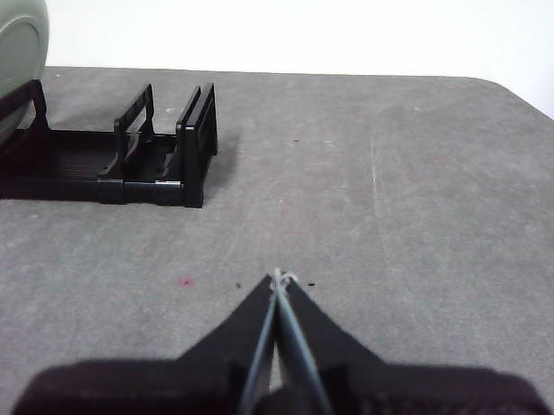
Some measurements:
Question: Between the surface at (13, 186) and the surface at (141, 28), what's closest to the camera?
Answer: The surface at (13, 186).

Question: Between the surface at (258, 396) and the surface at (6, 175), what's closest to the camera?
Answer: The surface at (258, 396).

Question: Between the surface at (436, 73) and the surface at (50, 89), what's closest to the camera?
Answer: The surface at (50, 89).

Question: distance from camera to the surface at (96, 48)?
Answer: 69.4 cm.

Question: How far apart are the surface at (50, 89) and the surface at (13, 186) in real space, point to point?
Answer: 30.7 cm.

